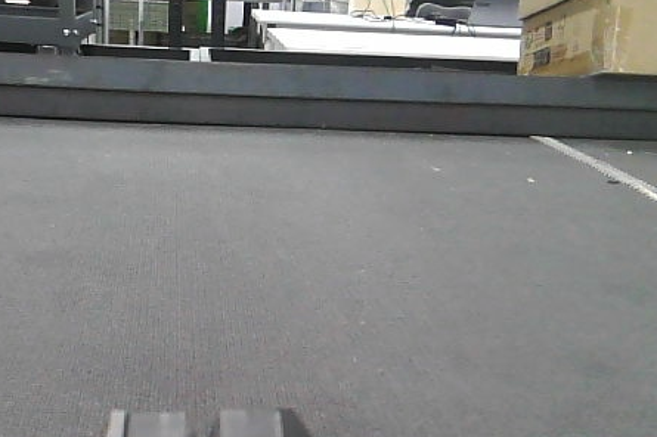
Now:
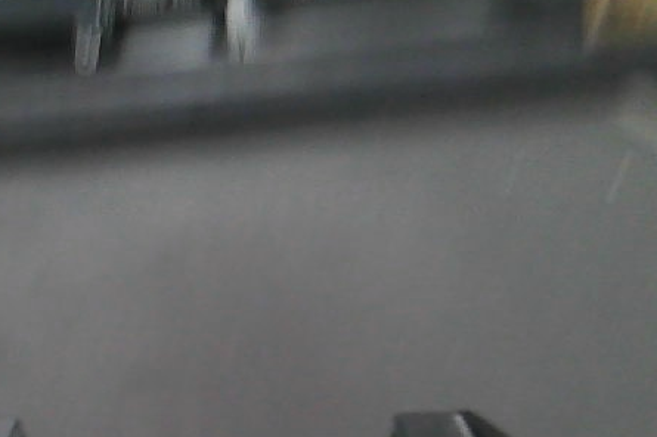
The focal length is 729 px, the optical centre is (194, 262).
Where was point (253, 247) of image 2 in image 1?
[185, 183]
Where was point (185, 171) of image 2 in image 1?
[129, 136]
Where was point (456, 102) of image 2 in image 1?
[389, 127]
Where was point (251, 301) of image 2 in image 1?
[176, 212]
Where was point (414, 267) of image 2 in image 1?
[335, 209]
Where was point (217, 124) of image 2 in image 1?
[167, 111]
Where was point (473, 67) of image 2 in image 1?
[407, 99]
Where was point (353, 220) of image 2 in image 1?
[283, 178]
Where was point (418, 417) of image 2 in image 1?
on the gripper
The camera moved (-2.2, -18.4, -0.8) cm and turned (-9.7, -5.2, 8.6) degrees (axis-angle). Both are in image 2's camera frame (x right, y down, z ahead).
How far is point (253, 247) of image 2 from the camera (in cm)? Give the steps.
In image 1: (185, 183)
Lens distortion: small
Corrected for the turn = (185, 183) rotated by (9.7, 5.2, -8.6) degrees = (230, 52)
Disparity in y = 52 - 247 = -195 px
Pixels from centre = 52 - 262 = -210 px
Depth = (focal length × move down - pixels from centre × move ahead) / disparity = (729 × (-18.4) - (-210) × (-0.8)) / (-195) = (-13413.6 - 168) / (-195) = -13581.6 / (-195) = 69.6 cm
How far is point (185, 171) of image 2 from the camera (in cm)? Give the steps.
In image 1: (129, 136)
Lens distortion: small
Corrected for the turn = (129, 136) rotated by (9.7, 5.2, -8.6) degrees = (166, 12)
Disparity in y = 12 - 171 = -159 px
Pixels from centre = 12 - 262 = -250 px
Depth = (focal length × move down - pixels from centre × move ahead) / disparity = (729 × (-18.4) - (-250) × (-0.8)) / (-159) = (-13413.6 - 200) / (-159) = -13613.6 / (-159) = 85.6 cm
